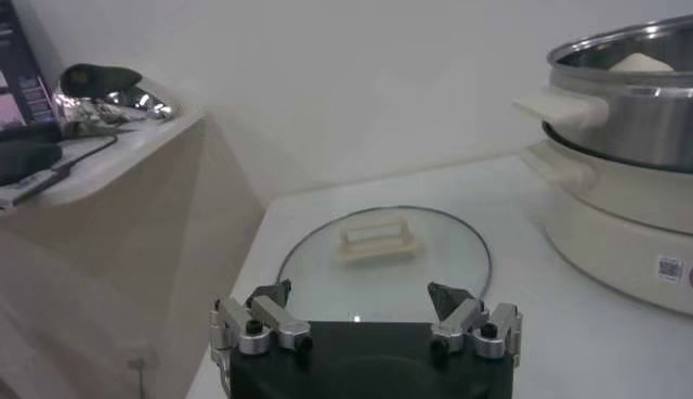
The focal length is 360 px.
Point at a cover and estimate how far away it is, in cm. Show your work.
Pixel: (379, 260)
Edges: (283, 262), (492, 264)
Size in the image = √((492 − 283)² + (264 − 262)²) = 209 px
Actual size ≈ 28.4 cm
Distance = focal length × actual size / size in the image = 360 × 28.4 / 209 = 48.9 cm
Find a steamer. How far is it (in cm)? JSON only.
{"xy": [628, 99], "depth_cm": 27.5}
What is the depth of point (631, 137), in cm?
28.4
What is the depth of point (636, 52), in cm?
41.9
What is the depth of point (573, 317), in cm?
34.8
